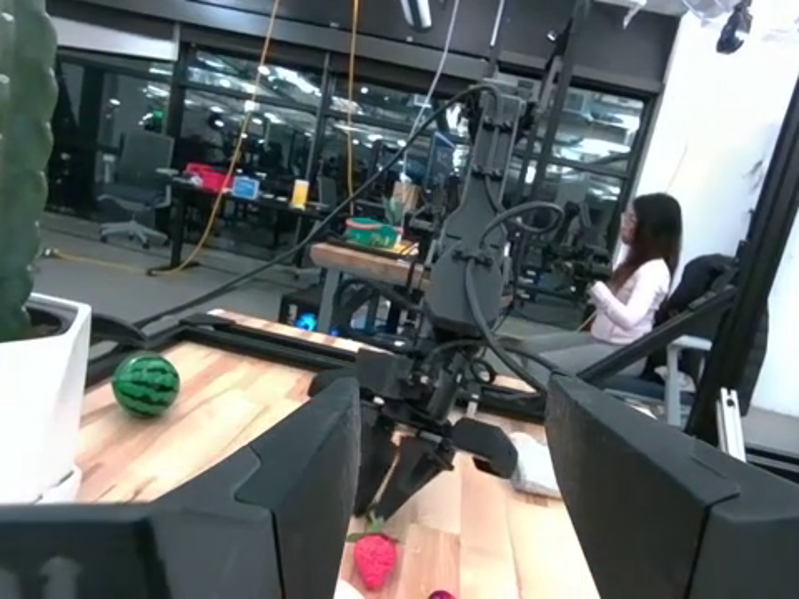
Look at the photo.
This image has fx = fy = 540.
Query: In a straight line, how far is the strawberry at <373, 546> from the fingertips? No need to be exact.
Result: 12 inches
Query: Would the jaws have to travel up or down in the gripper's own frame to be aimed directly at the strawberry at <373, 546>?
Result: down
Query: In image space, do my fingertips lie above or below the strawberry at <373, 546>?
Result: above
